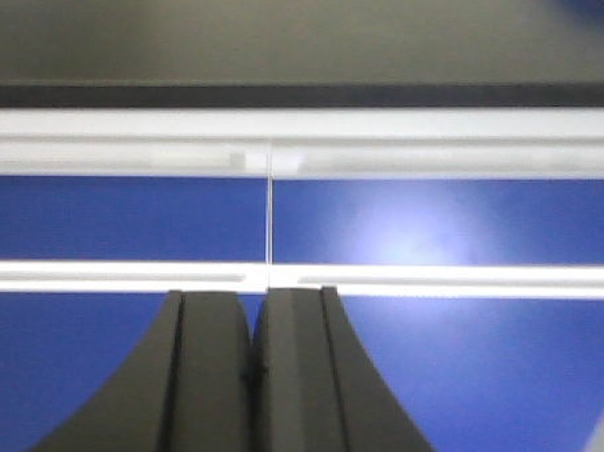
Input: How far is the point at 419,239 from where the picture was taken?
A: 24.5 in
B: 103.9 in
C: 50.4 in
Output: A
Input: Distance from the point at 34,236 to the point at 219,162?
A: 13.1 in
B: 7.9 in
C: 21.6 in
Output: B
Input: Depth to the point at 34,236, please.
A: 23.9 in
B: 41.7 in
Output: A
